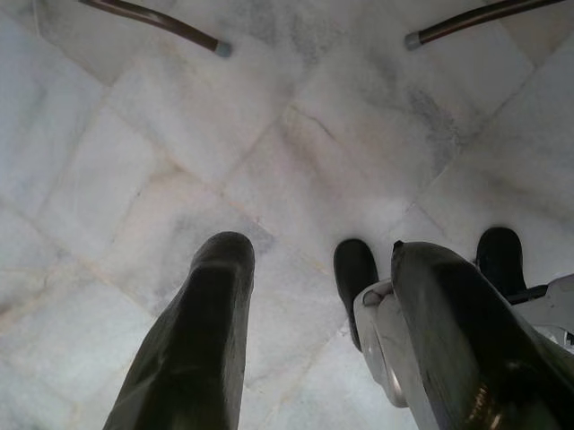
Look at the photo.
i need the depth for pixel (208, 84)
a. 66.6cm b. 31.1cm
a. 66.6cm
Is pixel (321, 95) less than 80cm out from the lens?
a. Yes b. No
a. Yes
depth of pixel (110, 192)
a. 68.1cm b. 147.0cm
a. 68.1cm
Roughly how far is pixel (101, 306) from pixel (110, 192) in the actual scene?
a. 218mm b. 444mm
a. 218mm
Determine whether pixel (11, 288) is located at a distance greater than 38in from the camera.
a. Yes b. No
b. No
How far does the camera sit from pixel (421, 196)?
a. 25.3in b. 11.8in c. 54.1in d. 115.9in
a. 25.3in
